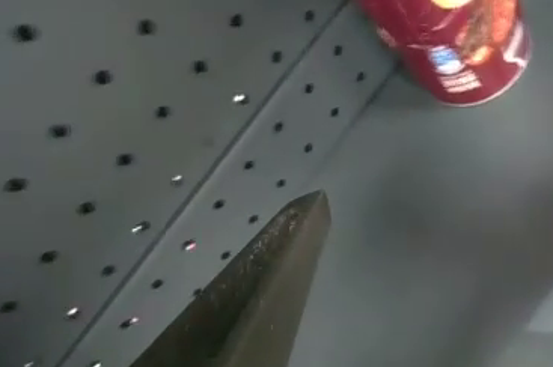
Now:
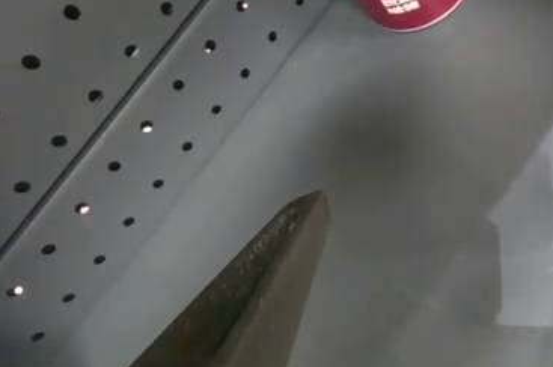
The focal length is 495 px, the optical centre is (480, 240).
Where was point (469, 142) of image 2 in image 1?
[528, 217]
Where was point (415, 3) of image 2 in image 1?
[475, 83]
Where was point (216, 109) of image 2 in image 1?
[280, 183]
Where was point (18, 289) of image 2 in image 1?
[96, 366]
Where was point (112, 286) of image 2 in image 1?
hidden
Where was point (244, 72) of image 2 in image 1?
[308, 147]
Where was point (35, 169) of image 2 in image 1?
[120, 253]
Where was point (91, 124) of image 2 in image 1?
[170, 209]
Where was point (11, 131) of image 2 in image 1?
[103, 222]
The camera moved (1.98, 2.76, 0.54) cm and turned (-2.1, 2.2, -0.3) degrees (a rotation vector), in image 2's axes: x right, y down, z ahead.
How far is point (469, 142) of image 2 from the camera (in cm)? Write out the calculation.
In image 1: (528, 217)
Lens distortion: small
Without the rotation = (528, 217) rotated by (2.1, -2.2, 0.3) degrees = (509, 199)
Parallax in y = 199 - 142 = 57 px
Pixels from centre = 199 - 240 = -41 px
Depth = (focal length * move down - pixels from centre * move ahead) / parallax = (495 * 2.76 - (-41) * 0.54) / 57 = (1366.2 - (-22.14)) / 57 = 1388.34 / 57 = 24.4 cm
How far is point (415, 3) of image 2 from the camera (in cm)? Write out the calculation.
In image 1: (475, 83)
Lens distortion: small
Without the rotation = (475, 83) rotated by (2.1, -2.2, 0.3) degrees = (457, 63)
Parallax in y = 63 - 3 = 60 px
Pixels from centre = 63 - 240 = -177 px
Depth = (focal length * move down - pixels from centre * move ahead) / parallax = (495 * 2.76 - (-177) * 0.54) / 60 = (1366.2 - (-95.58)) / 60 = 1461.78 / 60 = 24.4 cm
